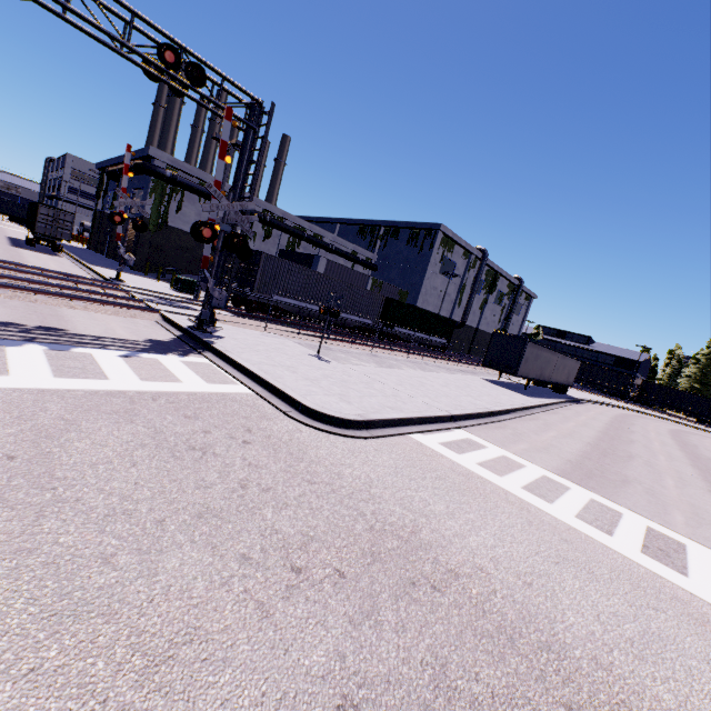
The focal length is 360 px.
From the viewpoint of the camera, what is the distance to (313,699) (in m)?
2.48

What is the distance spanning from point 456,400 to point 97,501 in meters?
12.4

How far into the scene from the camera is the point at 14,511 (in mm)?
3299

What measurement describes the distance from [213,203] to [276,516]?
11165mm

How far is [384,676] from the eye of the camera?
2.78m

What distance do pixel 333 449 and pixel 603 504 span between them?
6349mm

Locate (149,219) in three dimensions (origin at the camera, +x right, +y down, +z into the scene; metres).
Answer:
(-18.51, -12.23, 31.94)

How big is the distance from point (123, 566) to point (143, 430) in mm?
2733

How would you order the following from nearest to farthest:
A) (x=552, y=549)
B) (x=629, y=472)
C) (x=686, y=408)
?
(x=552, y=549) → (x=629, y=472) → (x=686, y=408)

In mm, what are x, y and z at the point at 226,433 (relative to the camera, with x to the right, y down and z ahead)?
(-2221, 1344, 6102)

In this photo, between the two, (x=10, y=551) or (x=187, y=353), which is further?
(x=187, y=353)

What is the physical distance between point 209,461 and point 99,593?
234 centimetres

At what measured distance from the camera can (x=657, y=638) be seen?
13.5ft

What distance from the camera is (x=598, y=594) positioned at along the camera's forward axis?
4.62 metres

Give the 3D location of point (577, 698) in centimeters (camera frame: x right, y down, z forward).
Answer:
(192, 296, 307)

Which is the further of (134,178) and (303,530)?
(134,178)

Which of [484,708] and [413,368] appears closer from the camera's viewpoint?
[484,708]

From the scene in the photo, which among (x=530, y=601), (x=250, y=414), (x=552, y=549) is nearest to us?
(x=530, y=601)

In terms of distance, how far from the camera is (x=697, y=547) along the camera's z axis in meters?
7.16

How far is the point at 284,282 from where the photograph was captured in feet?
77.7

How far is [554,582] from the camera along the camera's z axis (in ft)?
15.1

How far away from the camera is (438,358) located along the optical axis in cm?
3219

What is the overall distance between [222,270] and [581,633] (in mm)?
14683
